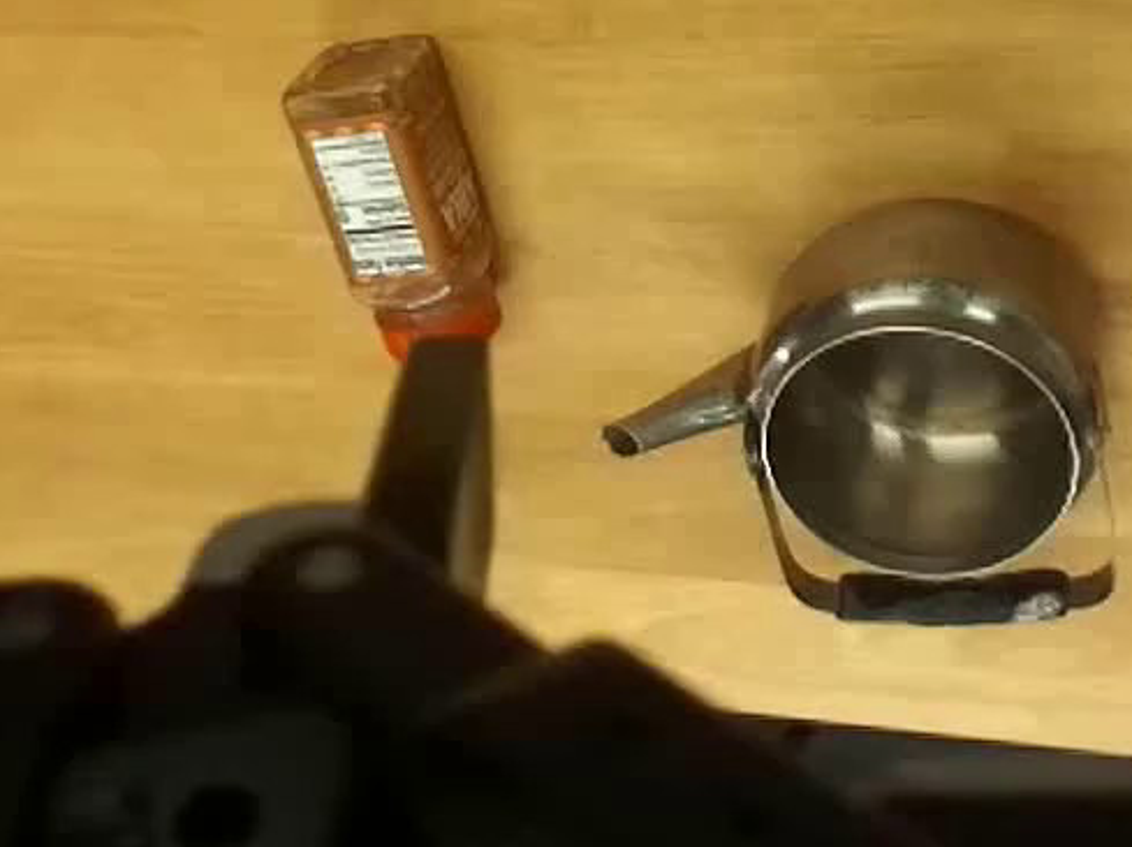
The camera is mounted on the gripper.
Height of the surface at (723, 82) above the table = 0.000m
